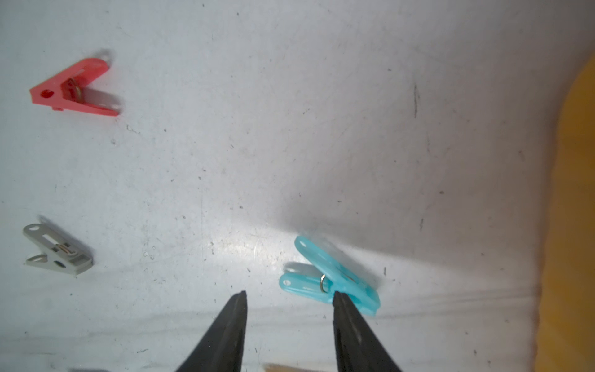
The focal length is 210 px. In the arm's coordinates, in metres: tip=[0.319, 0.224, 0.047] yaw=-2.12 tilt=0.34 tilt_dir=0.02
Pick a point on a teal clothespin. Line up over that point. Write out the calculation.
Teal clothespin: pixel (335, 281)
Going straight down, the gripper lands at: (302, 265)
Error right in the image ≈ 0.020 m
Error up in the image ≈ -0.003 m
Image right, in the arm's axes = (cos(yaw), sin(yaw)) = (cos(-2.12), sin(-2.12)) = (-0.522, -0.853)
Image up, in the arm's axes = (-sin(yaw), cos(yaw)) = (0.853, -0.522)
Move = error right · image right + error up · image up = 0.020 · (-0.522, -0.853) + (-0.003) · (0.853, -0.522) = (-0.013, -0.015) m
Goal = tip + move = (0.319, 0.224) + (-0.013, -0.015) = (0.306, 0.209) m
Length of the move = √((-0.013)² + (-0.015)²) = 0.01985 m
Already lined up (within 0.02 m)? 0.01985 < 0.02, so yes
